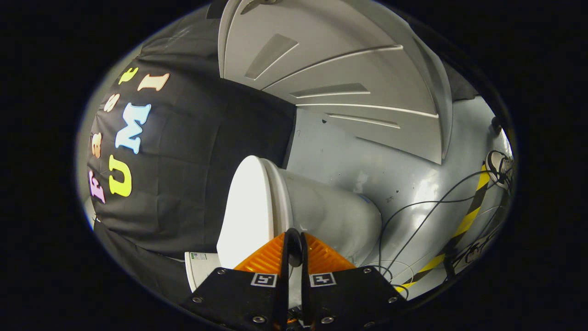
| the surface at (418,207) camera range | 12.3 inches |
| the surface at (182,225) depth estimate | 31.6 inches |
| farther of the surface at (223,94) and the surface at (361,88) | the surface at (223,94) |
